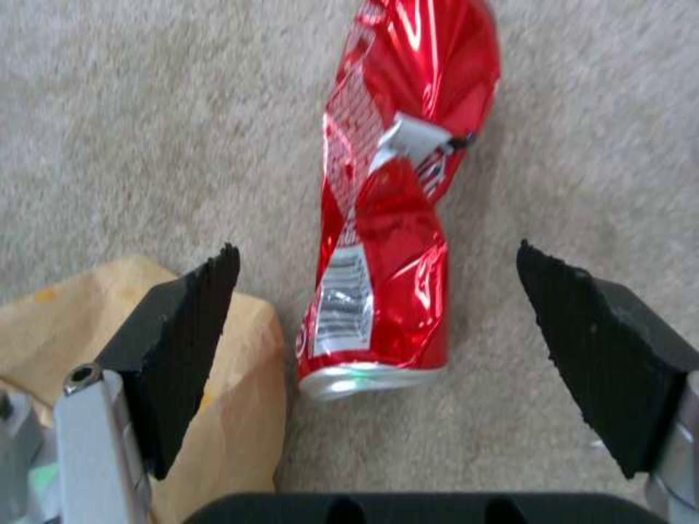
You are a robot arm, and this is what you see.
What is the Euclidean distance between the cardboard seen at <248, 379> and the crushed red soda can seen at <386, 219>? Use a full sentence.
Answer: The estimated distance from the crushed red soda can seen at <386, 219> to the cardboard seen at <248, 379> is 0.070 meters.
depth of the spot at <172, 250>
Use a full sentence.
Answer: From where the picture was taken, the spot at <172, 250> is about 0.223 meters away.
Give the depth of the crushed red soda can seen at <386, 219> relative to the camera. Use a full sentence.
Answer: Looking through the camera, the crushed red soda can seen at <386, 219> is about 0.112 meters away.
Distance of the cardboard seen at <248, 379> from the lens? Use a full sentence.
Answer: From the viewpoint of this photo, the cardboard seen at <248, 379> is 0.135 meters away.
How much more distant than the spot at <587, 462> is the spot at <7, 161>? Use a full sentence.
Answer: Relative to the camera, the spot at <7, 161> is deeper than the spot at <587, 462> by 0.188 meters.
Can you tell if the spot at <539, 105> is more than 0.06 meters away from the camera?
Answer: yes
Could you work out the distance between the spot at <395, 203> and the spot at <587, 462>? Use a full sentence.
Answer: Going straight from the spot at <395, 203> to the spot at <587, 462> covers 0.097 meters.
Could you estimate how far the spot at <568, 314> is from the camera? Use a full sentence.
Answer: The spot at <568, 314> sits 0.099 meters from the camera.
